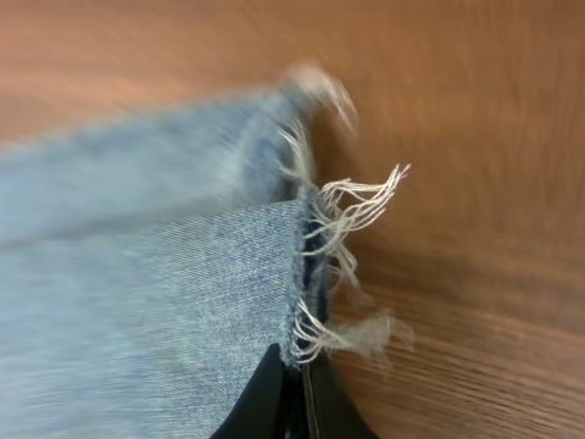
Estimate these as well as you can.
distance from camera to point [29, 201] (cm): 17.2
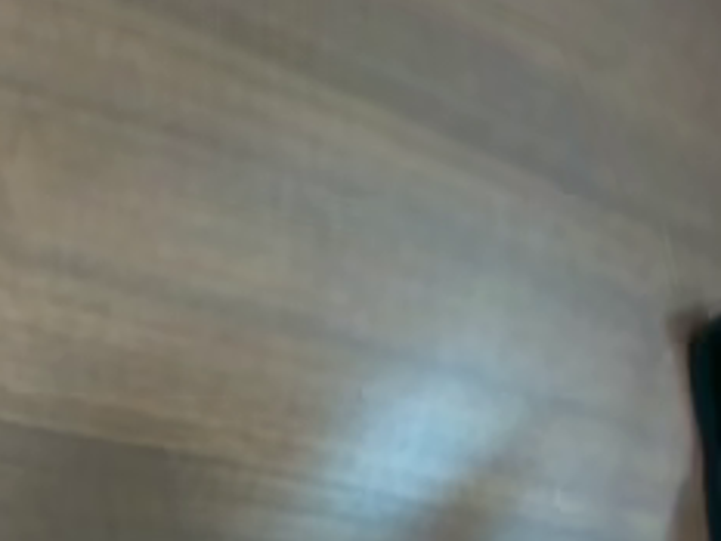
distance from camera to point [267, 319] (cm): 37.9
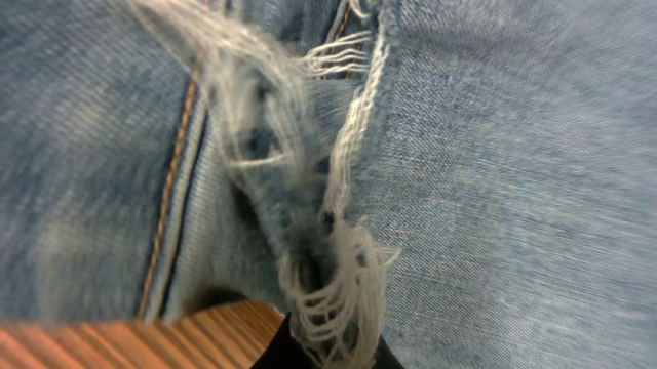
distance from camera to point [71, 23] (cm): 10.1
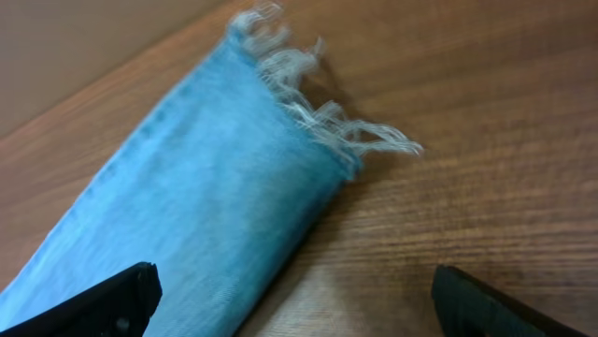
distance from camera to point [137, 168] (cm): 20.7
